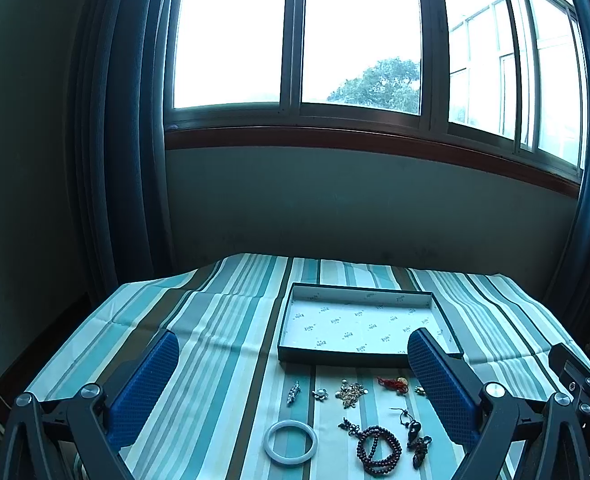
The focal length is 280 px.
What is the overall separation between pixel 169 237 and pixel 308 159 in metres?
0.61

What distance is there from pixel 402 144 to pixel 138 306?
0.94m

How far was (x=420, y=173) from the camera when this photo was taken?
921 millimetres

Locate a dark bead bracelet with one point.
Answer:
(377, 450)

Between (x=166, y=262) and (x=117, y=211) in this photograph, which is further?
(x=166, y=262)

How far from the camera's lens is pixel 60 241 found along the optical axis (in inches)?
44.32

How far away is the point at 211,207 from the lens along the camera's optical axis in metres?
1.03

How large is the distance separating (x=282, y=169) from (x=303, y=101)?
318mm

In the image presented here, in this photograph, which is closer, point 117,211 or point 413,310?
point 413,310

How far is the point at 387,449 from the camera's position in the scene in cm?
27.1

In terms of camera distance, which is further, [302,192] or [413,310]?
[302,192]

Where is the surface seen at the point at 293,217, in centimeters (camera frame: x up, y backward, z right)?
(8.3, -102.3, -0.7)

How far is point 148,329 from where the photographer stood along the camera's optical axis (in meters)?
0.47

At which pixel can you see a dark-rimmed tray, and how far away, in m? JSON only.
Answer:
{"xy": [366, 360], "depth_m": 0.410}

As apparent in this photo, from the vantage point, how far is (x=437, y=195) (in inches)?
37.02

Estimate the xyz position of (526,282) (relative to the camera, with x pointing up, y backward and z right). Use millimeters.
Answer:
(-193, -1020, 1165)

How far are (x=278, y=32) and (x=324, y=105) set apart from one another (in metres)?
0.37

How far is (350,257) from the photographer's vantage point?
1059 mm

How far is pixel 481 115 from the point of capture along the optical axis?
95.0cm

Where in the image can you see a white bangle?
[290, 442]
